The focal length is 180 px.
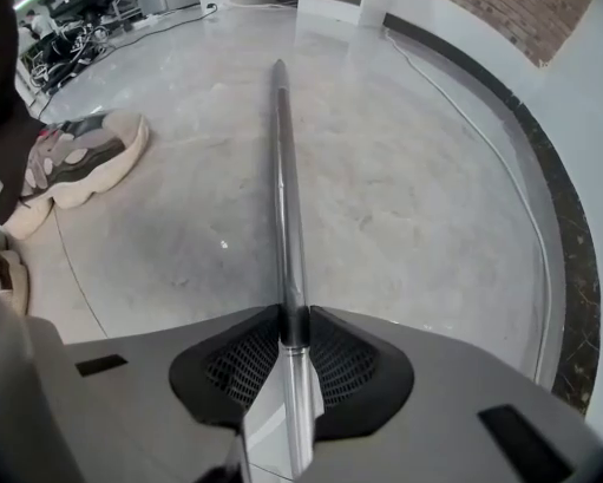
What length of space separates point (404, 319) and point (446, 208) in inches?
4.93

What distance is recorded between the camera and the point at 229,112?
0.163 m

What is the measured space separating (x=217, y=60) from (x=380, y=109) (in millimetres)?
295

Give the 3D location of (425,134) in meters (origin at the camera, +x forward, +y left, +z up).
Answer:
(0.195, -0.175, 0.145)

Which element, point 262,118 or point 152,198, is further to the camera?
point 262,118

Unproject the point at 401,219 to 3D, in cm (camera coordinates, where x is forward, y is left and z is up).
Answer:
(14.8, -9.0, 1.8)

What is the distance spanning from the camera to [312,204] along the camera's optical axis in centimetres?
14.1

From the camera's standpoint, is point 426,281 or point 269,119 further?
point 269,119

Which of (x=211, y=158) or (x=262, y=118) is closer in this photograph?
(x=211, y=158)

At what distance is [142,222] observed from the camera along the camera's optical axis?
0.389ft

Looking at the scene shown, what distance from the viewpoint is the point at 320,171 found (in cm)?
15.1

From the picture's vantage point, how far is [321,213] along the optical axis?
140mm

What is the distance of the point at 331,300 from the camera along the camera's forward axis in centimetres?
12.2

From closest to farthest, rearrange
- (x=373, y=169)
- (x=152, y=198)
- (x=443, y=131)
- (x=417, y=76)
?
(x=152, y=198) < (x=373, y=169) < (x=443, y=131) < (x=417, y=76)

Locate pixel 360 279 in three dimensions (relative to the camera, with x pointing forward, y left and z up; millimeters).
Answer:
(129, -43, -28)

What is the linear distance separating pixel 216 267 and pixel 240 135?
130 millimetres

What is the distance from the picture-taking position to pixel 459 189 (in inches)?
6.75

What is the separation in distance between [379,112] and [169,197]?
0.871ft

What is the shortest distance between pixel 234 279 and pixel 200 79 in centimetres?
29.5

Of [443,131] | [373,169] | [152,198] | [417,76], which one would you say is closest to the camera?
[152,198]

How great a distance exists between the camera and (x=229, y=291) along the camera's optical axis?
0.115 meters

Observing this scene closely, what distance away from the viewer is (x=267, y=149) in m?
0.152

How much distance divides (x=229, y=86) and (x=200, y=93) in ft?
0.137
